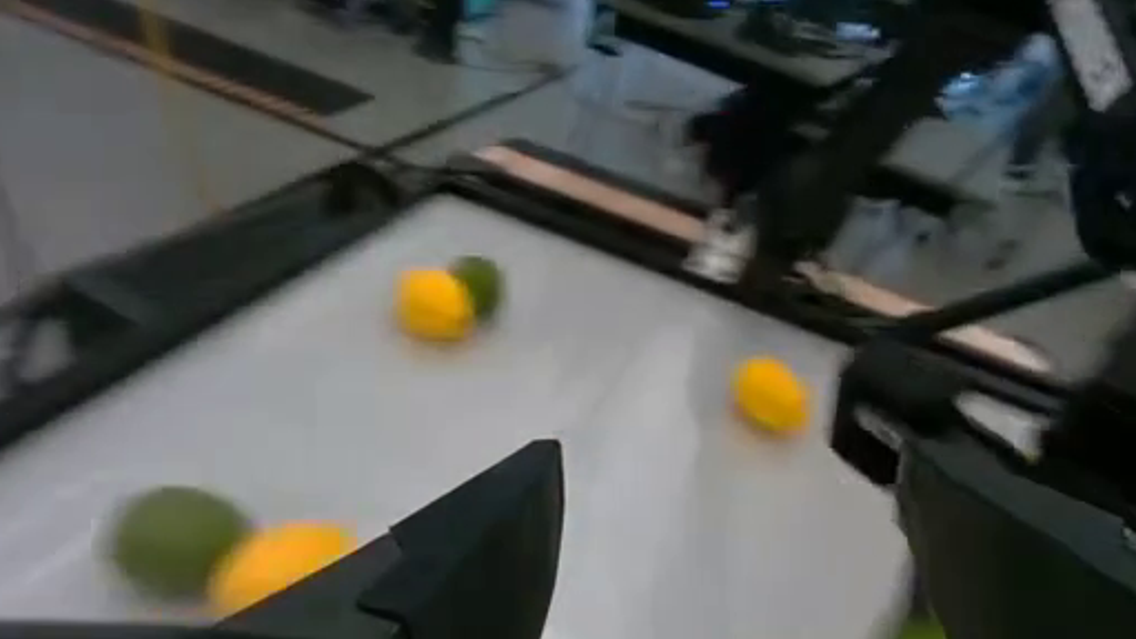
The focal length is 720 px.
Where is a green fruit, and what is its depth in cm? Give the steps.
Pixel: (178, 529)
Edge pixels: (128, 504), (214, 567)
Apparent span = √((214 - 128)² + (567 - 504)²) = 107 px
True span ≈ 4.9 cm
Depth = focal length × true span / apparent span = 720 × 4.9 / 107 = 33.0 cm
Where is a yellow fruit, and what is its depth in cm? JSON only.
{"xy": [291, 549], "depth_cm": 33.6}
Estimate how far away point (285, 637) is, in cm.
4.4
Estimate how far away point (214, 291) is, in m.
0.511
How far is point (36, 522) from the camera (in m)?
0.357
